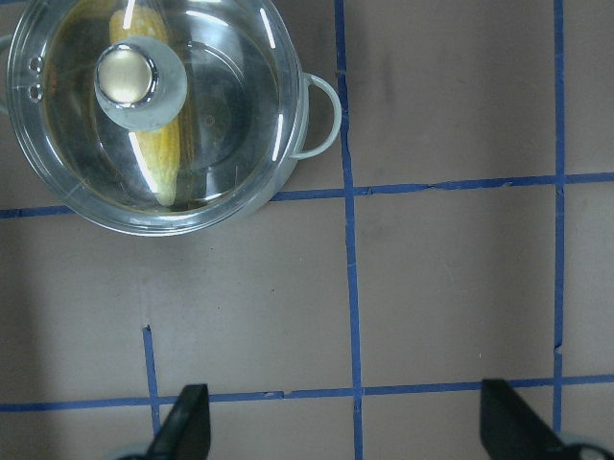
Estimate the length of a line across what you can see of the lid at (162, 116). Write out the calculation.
Physical size ≈ 23.4 cm
Edge pixels: (12, 116), (295, 116)
Size in pixels = 295 - 12 = 283 px
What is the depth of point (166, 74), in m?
0.32
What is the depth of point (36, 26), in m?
0.37
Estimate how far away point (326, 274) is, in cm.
51.2
